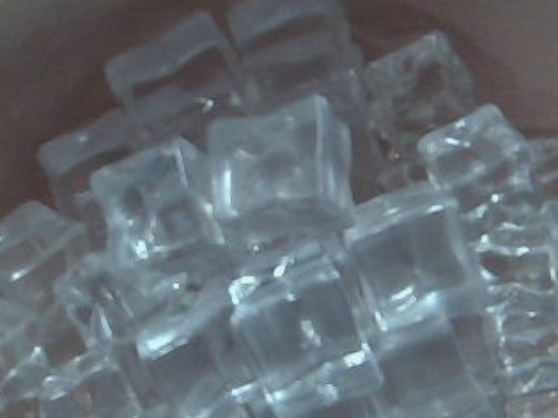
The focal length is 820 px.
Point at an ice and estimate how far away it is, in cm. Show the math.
Pixel: (174, 84)
Edge pixels: (128, 116), (234, 56)
Size in the image = √((234 − 128)² + (116 − 56)²) = 122 px
Actual size ≈ 2.4 cm
Distance = focal length × actual size ÷ size in the image = 820 × 2.4 ÷ 122 = 16.1 cm
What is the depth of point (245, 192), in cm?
15.8
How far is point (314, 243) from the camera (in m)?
0.162
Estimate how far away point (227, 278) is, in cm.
16.3
